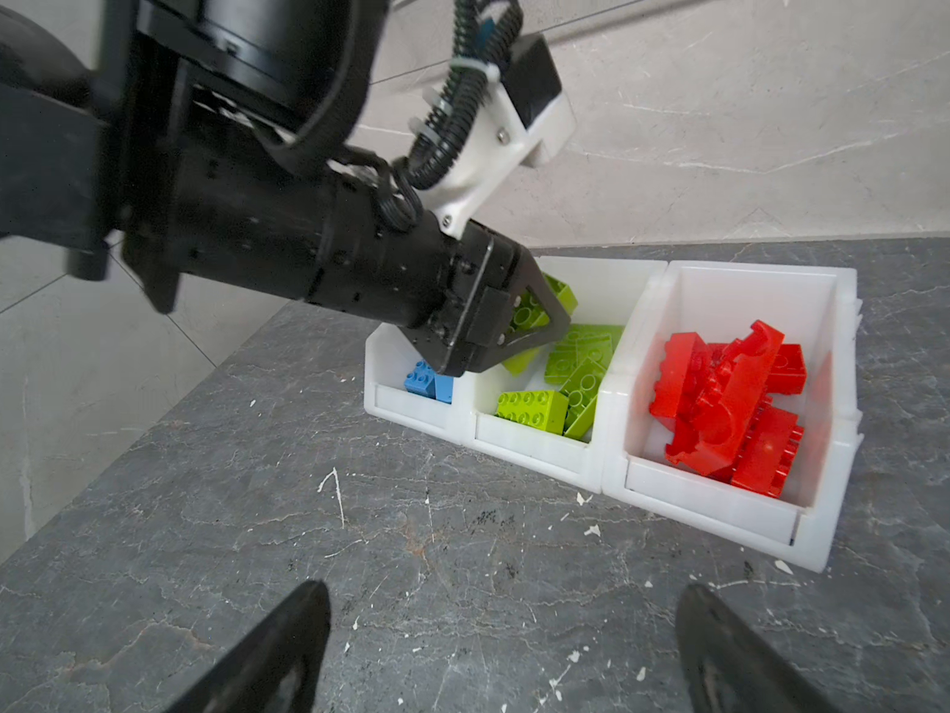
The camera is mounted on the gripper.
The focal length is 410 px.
- Tell me the sideways distance I'd have to cover to line up with the lime green brick @ column 531, row 408. Use cm. Reply in plain English.
- 2.5 centimeters right, more or less.
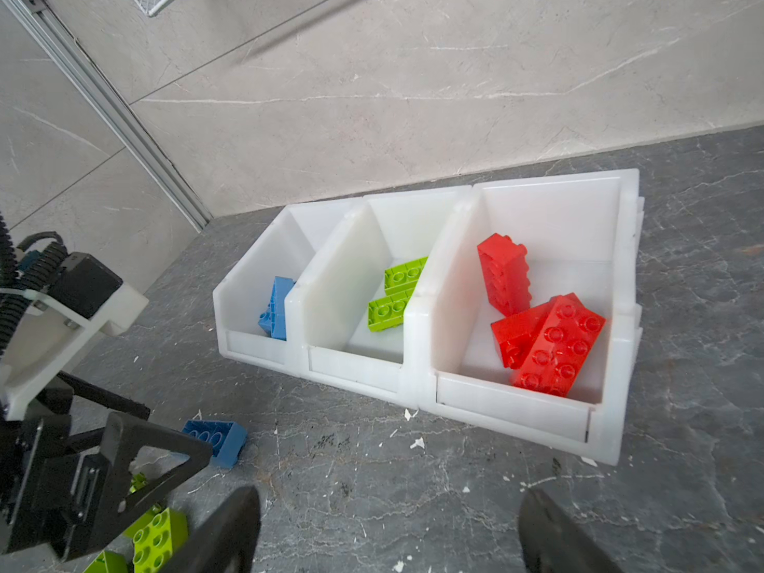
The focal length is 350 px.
- Tell me the sideways distance I'd have to cover to line up with the blue brick @ column 226, row 434. Use cm. Reply in plain English.
- 15.0 centimeters left, more or less.
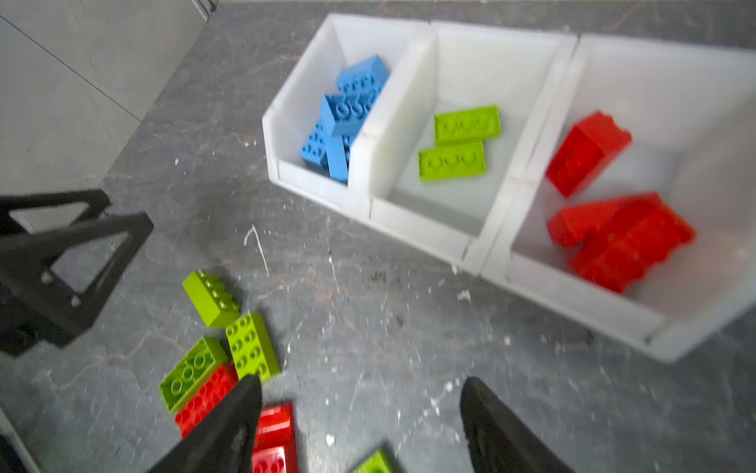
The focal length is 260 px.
- Tell me the sideways distance I'd have to cover to line up with the lime green brick @ column 250, row 345. Use cm. Reply in plain English.
- 10.7 centimeters left, more or less.
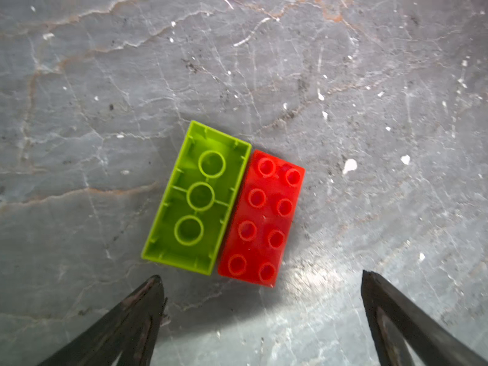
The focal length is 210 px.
- Tell me the sideways distance I'd have to cover to line up with the green brick @ column 191, row 220. Use cm. Reply in plain English.
- 3.5 centimeters left, more or less.
